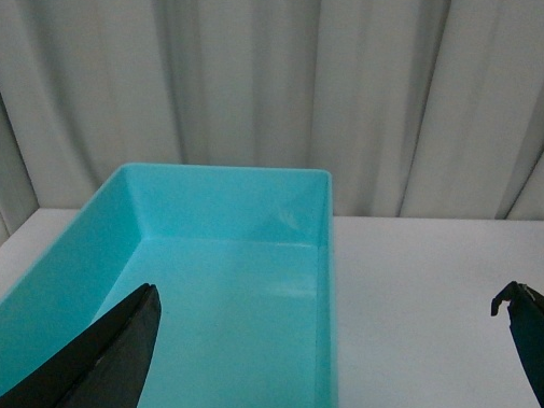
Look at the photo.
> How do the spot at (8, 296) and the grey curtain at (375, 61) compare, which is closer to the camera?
The spot at (8, 296)
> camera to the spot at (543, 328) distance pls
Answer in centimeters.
~8.6 centimeters
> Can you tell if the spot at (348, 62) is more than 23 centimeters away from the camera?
Yes
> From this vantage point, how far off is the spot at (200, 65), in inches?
~18.6 inches
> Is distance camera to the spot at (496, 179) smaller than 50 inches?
Yes
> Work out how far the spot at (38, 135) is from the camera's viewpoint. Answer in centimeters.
~53.4 centimeters
